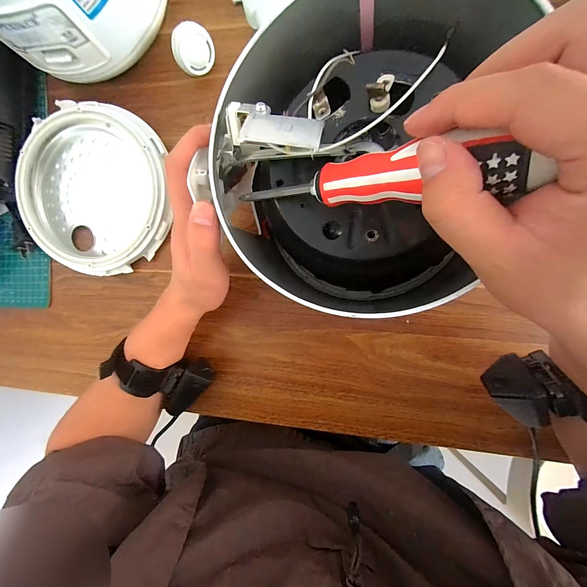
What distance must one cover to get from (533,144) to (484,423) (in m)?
0.306

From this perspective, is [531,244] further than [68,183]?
No

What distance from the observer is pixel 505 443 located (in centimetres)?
30.6

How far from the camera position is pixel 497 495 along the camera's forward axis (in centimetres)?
67.1

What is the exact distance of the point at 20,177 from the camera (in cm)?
32.5

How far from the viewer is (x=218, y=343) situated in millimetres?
337

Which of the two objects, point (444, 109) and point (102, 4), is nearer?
point (444, 109)

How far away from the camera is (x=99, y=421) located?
11.17 inches

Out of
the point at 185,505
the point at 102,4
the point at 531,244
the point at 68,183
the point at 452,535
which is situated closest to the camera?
the point at 531,244

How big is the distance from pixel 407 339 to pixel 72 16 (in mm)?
456

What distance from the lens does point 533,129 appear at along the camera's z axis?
10.1 cm

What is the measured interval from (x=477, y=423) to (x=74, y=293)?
1.688ft

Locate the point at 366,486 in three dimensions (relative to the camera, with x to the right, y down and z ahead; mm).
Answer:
(68, 183, 269)

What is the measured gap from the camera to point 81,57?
290 mm

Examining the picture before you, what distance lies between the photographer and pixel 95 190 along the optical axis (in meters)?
0.343

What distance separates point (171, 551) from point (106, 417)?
15.5 centimetres

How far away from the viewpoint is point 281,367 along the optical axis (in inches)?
13.01

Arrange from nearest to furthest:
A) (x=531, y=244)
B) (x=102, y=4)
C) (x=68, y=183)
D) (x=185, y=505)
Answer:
(x=531, y=244)
(x=185, y=505)
(x=102, y=4)
(x=68, y=183)

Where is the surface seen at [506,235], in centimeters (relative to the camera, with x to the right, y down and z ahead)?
(8.4, -2.3, 11.6)

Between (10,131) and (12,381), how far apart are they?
336mm

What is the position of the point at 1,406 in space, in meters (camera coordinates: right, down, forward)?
(-0.624, 0.241, 0.566)

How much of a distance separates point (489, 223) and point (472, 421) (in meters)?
0.280

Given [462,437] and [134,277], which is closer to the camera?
[462,437]
